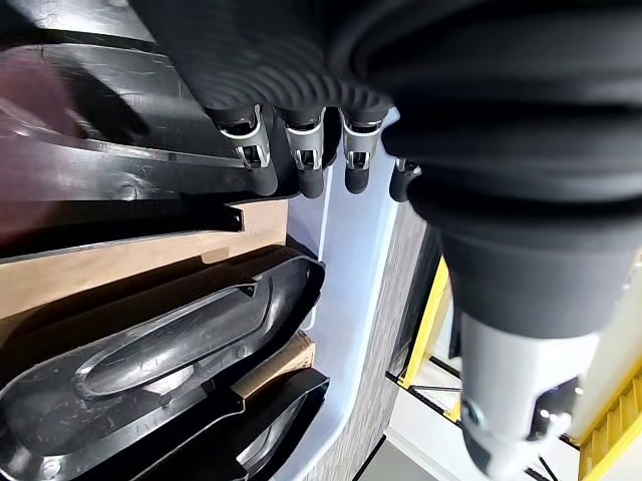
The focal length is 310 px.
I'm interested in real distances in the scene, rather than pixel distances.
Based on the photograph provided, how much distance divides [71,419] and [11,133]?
0.21 meters

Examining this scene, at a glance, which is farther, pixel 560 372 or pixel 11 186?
pixel 11 186

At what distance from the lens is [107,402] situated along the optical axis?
0.27 meters

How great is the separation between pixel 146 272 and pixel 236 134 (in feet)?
0.67

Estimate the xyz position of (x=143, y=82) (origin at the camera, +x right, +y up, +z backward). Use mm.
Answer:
(-135, 130, -232)

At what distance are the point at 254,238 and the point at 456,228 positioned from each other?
1.073 feet

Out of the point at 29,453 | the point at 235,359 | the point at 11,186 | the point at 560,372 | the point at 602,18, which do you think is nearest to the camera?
the point at 602,18

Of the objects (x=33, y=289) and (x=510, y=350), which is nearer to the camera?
(x=510, y=350)

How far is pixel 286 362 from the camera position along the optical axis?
416 mm

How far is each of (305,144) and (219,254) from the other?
216 mm

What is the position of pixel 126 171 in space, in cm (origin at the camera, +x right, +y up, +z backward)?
(-15.4, 6.6, -24.1)

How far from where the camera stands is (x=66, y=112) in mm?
201

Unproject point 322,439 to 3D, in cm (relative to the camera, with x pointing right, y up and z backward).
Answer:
(-0.8, -25.1, -43.7)

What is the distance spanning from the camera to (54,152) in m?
0.20

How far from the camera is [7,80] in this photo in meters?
0.17

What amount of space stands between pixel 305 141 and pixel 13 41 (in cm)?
17.7

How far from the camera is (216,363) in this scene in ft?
1.18

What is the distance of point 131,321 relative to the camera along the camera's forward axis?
23.6cm

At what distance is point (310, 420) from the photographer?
431 millimetres

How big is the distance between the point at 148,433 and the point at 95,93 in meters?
0.29

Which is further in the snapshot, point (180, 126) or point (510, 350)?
point (180, 126)

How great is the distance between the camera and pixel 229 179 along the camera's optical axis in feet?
1.03

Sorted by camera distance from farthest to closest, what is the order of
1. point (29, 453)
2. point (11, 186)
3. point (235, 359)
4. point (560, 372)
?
point (235, 359)
point (29, 453)
point (11, 186)
point (560, 372)
